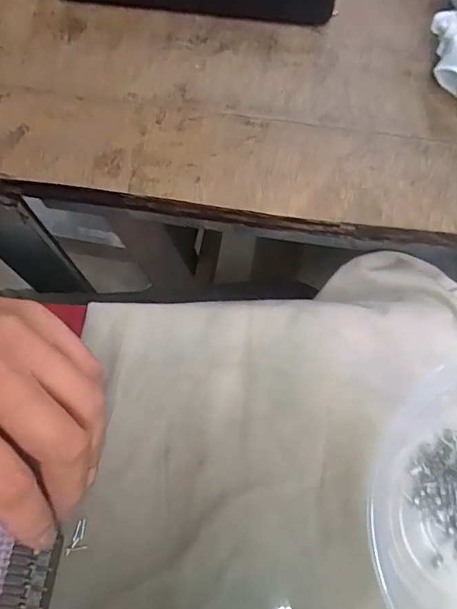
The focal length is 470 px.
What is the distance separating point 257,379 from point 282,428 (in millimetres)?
27

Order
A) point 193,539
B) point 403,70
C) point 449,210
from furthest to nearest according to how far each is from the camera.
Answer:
point 403,70, point 449,210, point 193,539

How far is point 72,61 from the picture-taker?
27.9 cm

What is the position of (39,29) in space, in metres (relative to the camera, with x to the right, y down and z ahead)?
(-0.101, -0.147, 0.286)

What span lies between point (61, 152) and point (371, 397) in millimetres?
197

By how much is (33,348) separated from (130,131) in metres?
0.127

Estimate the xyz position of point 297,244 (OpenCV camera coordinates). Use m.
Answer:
(0.045, -0.036, 0.305)

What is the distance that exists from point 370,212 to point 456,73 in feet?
0.268

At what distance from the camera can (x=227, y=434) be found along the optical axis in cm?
22.3

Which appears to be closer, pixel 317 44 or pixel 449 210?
pixel 449 210

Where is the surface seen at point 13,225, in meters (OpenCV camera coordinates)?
(-0.125, -0.044, 0.294)

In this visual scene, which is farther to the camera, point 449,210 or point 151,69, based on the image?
point 151,69

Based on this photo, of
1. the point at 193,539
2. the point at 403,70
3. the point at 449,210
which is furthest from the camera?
the point at 403,70

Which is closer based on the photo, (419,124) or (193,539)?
(193,539)

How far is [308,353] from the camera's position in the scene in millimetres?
235

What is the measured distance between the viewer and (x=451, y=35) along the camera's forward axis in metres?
0.247

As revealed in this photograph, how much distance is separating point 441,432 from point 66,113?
251 mm

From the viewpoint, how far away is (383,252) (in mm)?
286

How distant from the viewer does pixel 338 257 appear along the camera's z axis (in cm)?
30.6

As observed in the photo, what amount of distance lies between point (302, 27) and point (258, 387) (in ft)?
0.660

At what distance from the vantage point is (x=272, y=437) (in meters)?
0.218

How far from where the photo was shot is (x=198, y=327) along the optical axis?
0.249 metres

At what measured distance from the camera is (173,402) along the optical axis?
231 mm
